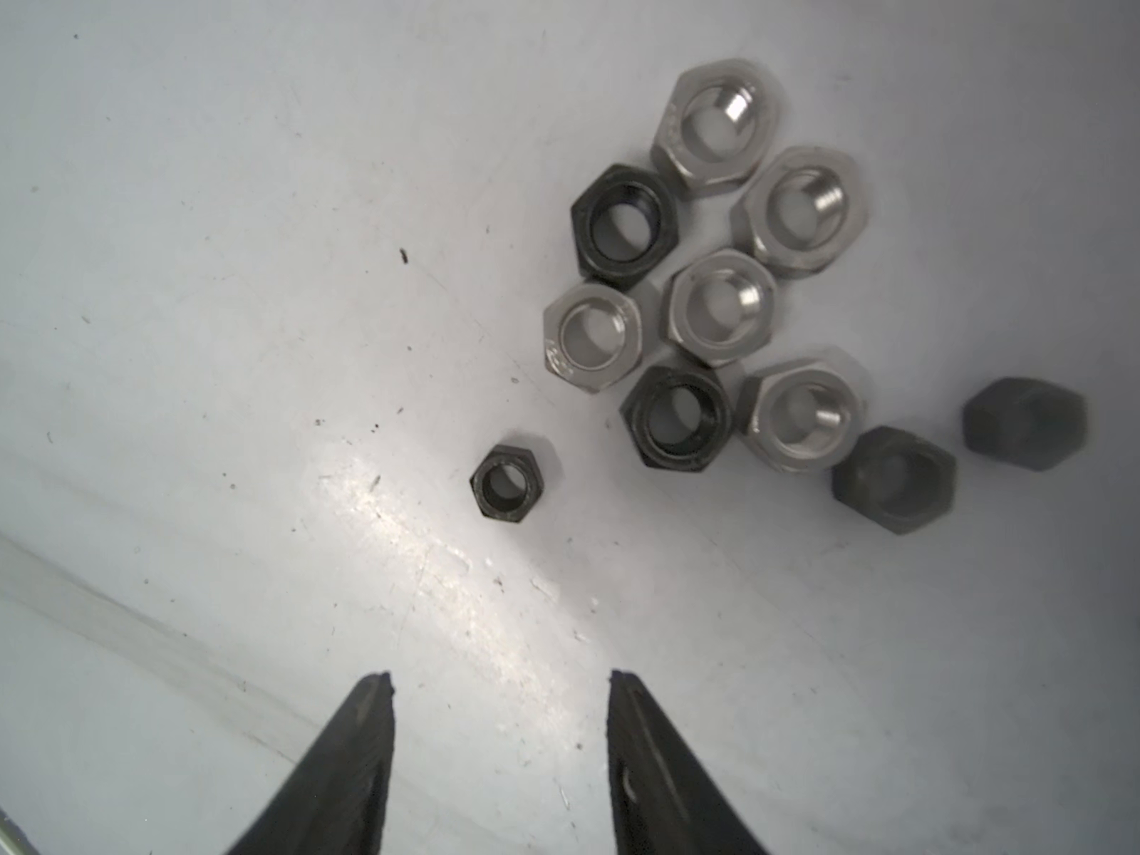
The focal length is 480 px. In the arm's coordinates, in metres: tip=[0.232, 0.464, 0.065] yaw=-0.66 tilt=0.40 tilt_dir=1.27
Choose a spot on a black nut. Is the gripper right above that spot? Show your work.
Black nut: pixel (1027, 417)
Spot straight below the gripper: (531, 601)
Gap right in the image ≈ 0.112 m
Gap up in the image ≈ 0.053 m
Image right, in the arm's axes = (cos(yaw), sin(yaw)) = (cos(-0.66), sin(-0.66)) = (0.790, -0.613)
Image up, in the arm's axes = (-sin(yaw), cos(yaw)) = (0.613, 0.790)
Move = gap right × image right + gap up × image up = 0.112 × (0.790, -0.613) + 0.053 × (0.613, 0.790) = (0.121, -0.027) m
Target = tip + move = (0.232, 0.464) + (0.121, -0.027) = (0.353, 0.437) m
Distance to move = √(0.121² + (-0.027)²) = 0.124 m
Lined up (within 0.02 m)? 0.124 ≥ 0.02, so no
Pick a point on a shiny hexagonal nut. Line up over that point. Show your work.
Shiny hexagonal nut: pixel (724, 108)
Spot straight below the gripper: (531, 601)
Gap right in the image ≈ 0.045 m
Gap up in the image ≈ 0.121 m
Image right, in the arm's axes = (cos(yaw), sin(yaw)) = (cos(-0.66), sin(-0.66)) = (0.790, -0.613)
Image up, in the arm's axes = (-sin(yaw), cos(yaw)) = (0.613, 0.790)
Move = gap right × image right + gap up × image up = 0.045 × (0.790, -0.613) + 0.121 × (0.613, 0.790) = (0.110, 0.068) m
Target = tip + move = (0.232, 0.464) + (0.110, 0.068) = (0.342, 0.532) m
Distance to move = √(0.110² + 0.068²) = 0.129 m
Lined up before moving (within 0.02 m)? 0.129 ≥ 0.02, so no
